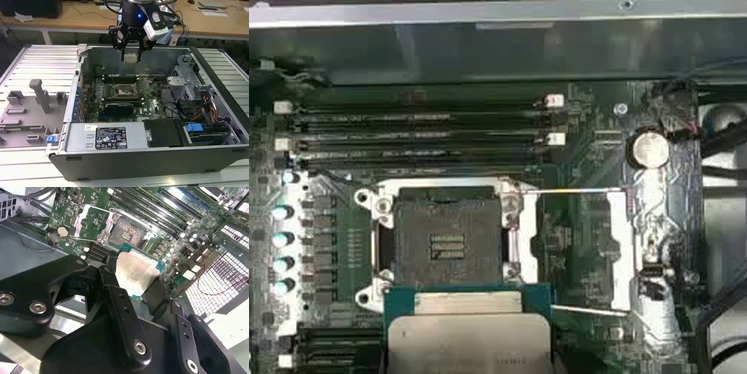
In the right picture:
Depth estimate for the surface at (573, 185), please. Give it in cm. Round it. 33 cm.
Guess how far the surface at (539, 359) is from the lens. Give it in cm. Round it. 16 cm.
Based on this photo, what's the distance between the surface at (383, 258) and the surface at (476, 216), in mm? 55 mm.
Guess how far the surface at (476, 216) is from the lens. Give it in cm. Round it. 32 cm.
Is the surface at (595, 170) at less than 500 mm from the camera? Yes.
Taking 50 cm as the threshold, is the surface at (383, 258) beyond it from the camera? No.
